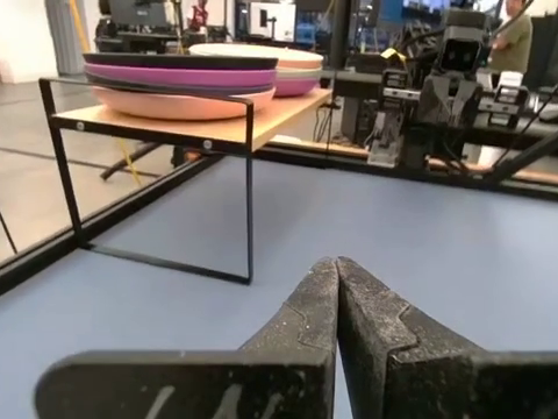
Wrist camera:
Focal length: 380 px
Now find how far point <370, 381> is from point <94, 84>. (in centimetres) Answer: 35.6 cm
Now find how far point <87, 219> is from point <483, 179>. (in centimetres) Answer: 62.0 cm
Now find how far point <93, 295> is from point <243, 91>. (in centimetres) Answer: 23.6 cm
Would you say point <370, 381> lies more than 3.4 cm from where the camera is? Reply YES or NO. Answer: YES
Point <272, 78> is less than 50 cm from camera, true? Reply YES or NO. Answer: YES
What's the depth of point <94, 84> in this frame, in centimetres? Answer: 34.1 cm
